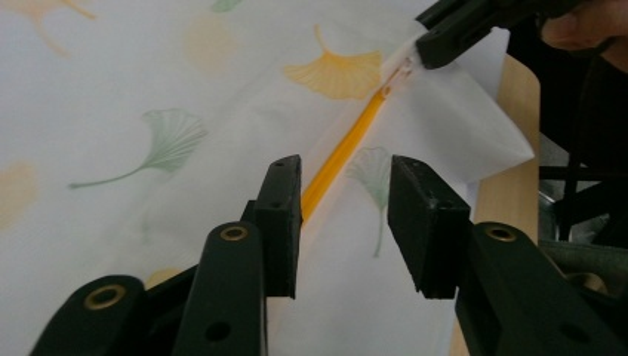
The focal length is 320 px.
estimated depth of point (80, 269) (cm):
12.7
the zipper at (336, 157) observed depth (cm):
19.4
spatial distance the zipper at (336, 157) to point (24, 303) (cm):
15.4
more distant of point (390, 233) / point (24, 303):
point (390, 233)
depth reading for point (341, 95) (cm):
21.6
